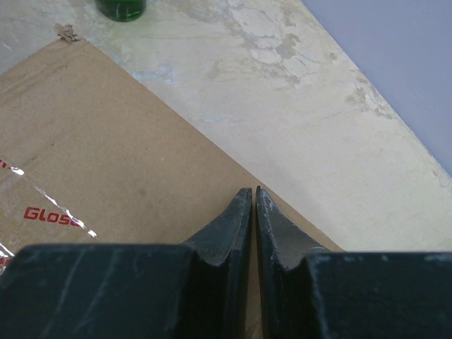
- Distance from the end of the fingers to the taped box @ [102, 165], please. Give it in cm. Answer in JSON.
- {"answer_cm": 7}
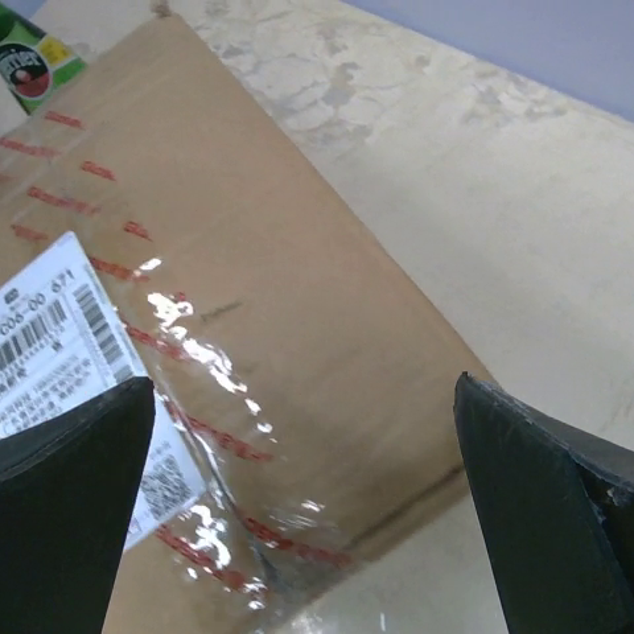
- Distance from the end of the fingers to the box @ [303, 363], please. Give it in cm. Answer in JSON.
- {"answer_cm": 3}
